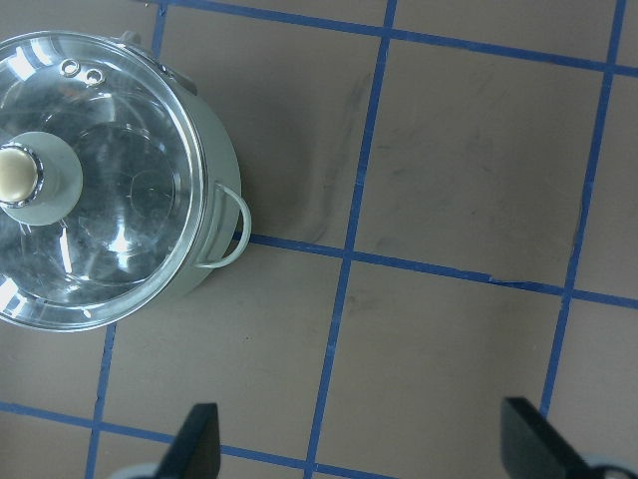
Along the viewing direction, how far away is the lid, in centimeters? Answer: That's 39cm.
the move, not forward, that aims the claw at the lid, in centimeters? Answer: Shift it 20cm to the left and 9cm up.
